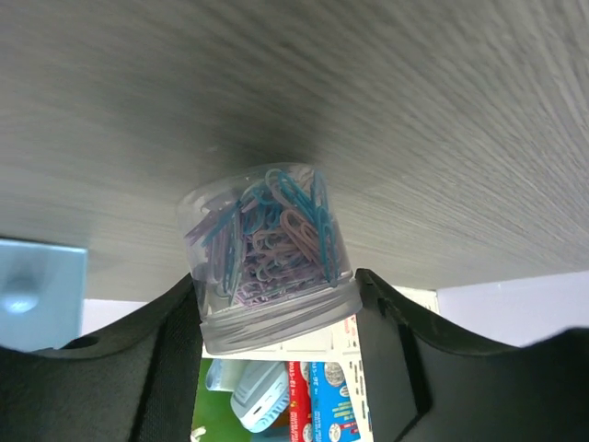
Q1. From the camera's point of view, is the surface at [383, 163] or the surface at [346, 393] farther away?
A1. the surface at [346, 393]

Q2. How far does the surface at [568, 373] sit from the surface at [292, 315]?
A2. around 8.6cm

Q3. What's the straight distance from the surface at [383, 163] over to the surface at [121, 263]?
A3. around 26.5cm

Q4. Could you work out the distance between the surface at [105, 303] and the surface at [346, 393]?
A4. around 39.7cm

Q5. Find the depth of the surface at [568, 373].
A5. around 3.8cm

